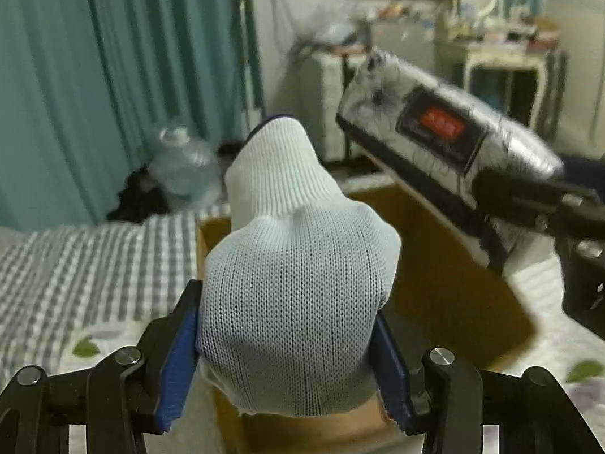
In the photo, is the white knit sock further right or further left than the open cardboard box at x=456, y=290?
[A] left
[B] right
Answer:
A
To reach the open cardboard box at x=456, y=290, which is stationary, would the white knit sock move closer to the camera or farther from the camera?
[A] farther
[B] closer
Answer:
A
